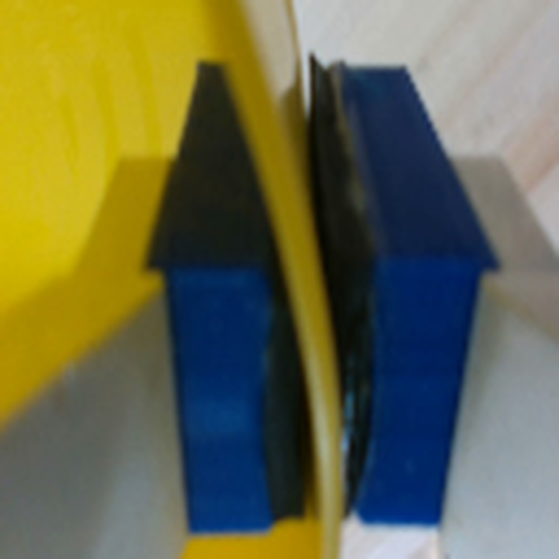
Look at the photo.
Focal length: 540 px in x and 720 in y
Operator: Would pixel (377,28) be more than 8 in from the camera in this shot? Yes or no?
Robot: yes
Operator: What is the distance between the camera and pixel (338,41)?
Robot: 26 cm
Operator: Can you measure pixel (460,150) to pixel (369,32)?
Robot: 7 cm
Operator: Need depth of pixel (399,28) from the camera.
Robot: 26 cm
